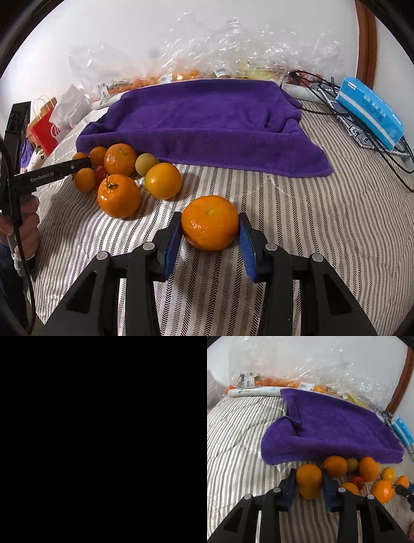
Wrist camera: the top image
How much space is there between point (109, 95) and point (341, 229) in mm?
581

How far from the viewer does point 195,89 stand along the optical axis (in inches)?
11.94

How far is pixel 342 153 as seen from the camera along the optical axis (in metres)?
0.167

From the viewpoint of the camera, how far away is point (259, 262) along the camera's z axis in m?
0.068

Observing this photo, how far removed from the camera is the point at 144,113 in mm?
284

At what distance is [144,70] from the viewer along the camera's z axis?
406mm

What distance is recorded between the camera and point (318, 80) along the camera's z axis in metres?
0.261

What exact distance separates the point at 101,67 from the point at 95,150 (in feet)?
1.099

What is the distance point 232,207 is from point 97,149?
198 mm

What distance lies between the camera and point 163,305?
85mm

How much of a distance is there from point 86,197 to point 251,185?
0.205m

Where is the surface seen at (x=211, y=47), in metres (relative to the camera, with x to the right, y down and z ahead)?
(0.003, -0.348, 0.326)

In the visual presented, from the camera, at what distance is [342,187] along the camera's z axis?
133 millimetres

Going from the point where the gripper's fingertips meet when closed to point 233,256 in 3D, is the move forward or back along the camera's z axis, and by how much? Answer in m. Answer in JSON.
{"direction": "back", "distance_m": 0.021}

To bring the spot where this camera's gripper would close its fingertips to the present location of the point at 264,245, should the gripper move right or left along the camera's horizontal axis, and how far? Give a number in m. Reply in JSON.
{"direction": "right", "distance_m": 0.029}

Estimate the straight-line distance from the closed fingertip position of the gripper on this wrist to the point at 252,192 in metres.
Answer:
0.047

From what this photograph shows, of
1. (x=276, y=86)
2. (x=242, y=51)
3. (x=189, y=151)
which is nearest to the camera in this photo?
(x=189, y=151)

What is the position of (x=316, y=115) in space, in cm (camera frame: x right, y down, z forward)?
(20.1, -11.4, 23.7)

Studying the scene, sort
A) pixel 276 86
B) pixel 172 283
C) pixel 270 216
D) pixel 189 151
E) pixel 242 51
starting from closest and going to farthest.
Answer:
pixel 172 283 < pixel 270 216 < pixel 189 151 < pixel 276 86 < pixel 242 51

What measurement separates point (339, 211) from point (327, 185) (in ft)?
0.110

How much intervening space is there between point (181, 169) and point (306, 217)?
137mm

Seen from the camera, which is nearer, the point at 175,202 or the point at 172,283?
the point at 172,283

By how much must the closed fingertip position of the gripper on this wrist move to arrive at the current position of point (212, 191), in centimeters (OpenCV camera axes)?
(0.2, -2.1, 2.2)

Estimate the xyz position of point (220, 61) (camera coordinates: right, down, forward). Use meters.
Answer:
(0.026, -0.288, 0.323)

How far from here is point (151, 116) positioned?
271 mm

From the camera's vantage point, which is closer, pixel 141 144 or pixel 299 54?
pixel 141 144

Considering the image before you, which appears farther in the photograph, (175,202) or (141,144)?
(141,144)
